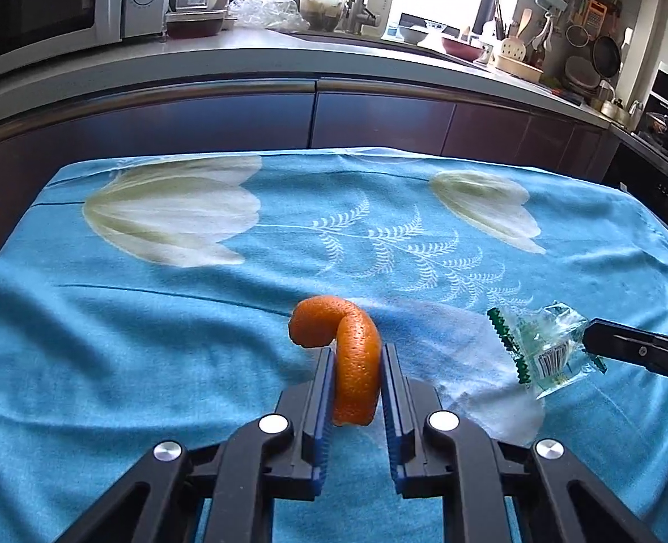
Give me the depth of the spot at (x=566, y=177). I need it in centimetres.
42.0 centimetres
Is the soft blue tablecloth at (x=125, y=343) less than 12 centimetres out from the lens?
no
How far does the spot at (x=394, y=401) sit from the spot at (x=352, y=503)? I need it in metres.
0.073 metres
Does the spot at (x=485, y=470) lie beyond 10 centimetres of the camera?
no
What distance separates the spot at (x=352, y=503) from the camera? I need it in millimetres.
124 millimetres
